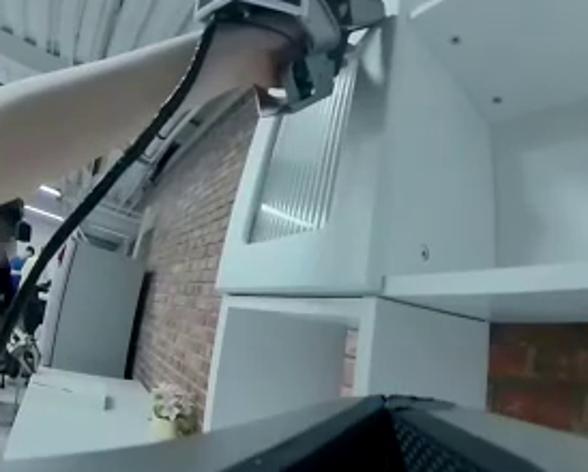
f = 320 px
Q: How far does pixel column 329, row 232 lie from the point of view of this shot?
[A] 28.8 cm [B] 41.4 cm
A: [A] 28.8 cm
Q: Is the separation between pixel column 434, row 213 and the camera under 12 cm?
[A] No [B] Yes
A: [A] No
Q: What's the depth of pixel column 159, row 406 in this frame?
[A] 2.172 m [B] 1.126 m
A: [B] 1.126 m
